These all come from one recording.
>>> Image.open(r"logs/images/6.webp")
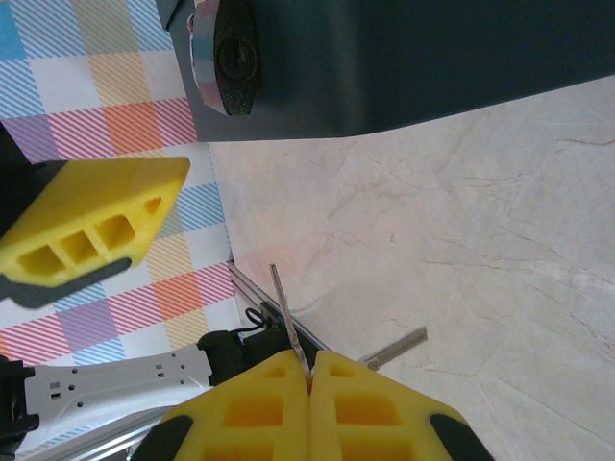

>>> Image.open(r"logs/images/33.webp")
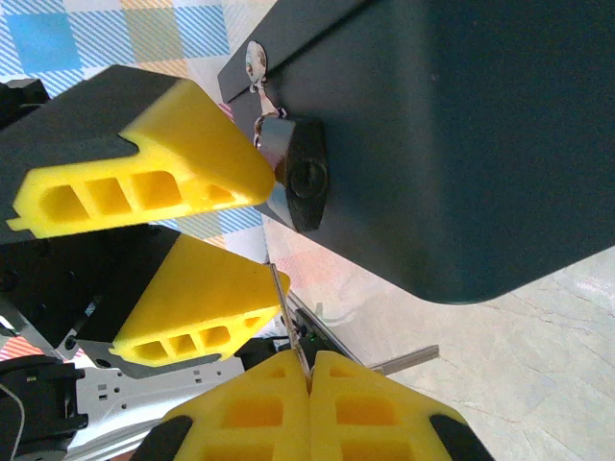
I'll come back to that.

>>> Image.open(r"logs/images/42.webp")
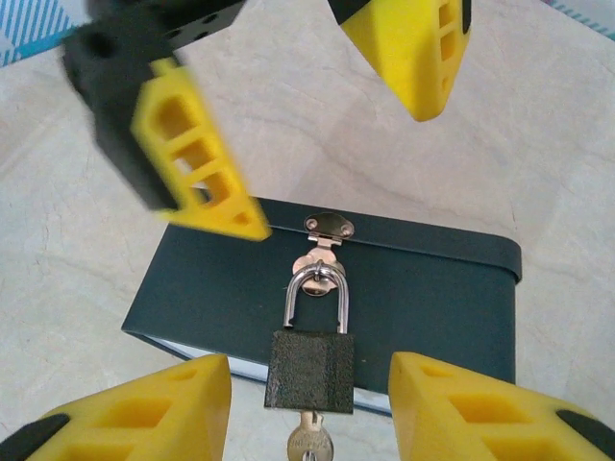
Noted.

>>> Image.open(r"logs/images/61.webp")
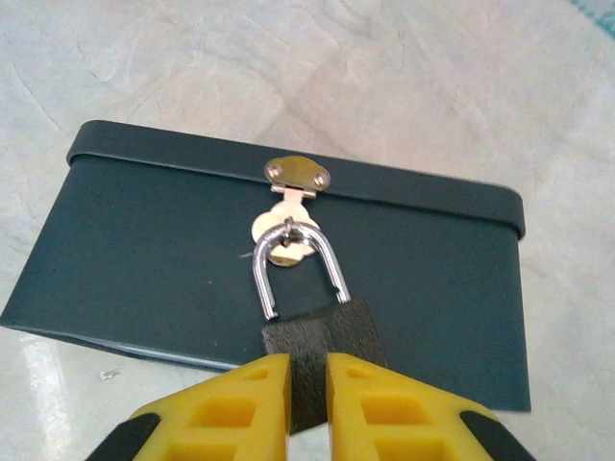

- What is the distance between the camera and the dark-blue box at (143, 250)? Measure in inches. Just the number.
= 4.7
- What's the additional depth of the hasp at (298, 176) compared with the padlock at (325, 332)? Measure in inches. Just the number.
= 1.0
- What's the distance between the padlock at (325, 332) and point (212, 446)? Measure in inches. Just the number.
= 2.0
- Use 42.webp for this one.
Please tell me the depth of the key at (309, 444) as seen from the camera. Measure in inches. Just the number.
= 4.9
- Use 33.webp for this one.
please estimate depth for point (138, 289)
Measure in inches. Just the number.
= 5.8
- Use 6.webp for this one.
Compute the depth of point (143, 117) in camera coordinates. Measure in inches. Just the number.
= 27.9
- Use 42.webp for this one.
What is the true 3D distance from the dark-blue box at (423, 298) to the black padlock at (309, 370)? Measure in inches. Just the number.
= 2.2
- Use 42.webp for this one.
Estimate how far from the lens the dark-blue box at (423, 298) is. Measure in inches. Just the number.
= 6.2
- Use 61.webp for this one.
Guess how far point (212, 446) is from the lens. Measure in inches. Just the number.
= 2.3
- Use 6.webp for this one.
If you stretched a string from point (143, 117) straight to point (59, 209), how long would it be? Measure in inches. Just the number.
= 26.0
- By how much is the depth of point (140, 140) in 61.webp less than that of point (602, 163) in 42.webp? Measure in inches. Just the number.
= 7.8
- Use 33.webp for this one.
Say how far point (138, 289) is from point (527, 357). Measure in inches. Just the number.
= 8.4
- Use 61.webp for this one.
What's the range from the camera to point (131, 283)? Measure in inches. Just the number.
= 4.5
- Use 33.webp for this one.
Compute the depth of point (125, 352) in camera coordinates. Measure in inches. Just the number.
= 5.3
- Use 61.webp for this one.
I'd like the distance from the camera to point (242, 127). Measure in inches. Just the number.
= 12.0
